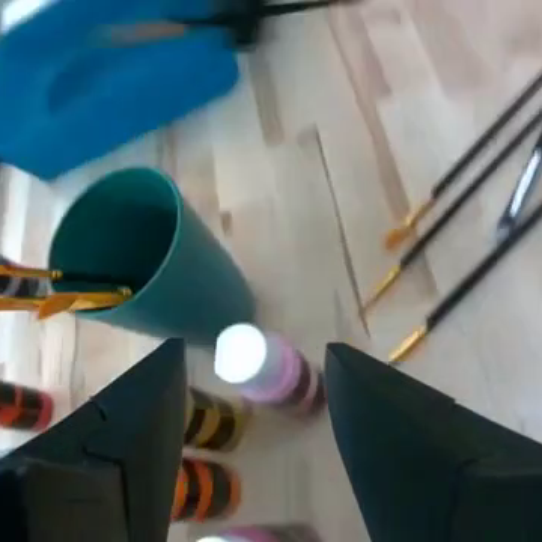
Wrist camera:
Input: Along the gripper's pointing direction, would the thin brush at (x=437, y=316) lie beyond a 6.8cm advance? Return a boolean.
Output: True
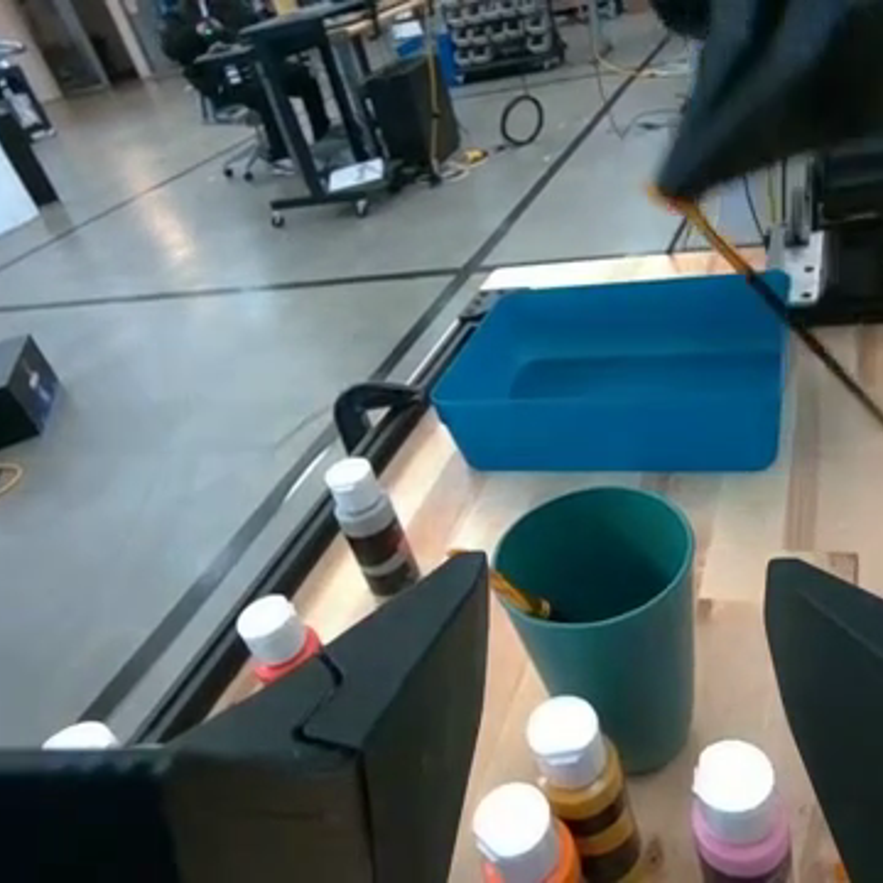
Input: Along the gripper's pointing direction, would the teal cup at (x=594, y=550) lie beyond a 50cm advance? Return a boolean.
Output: False
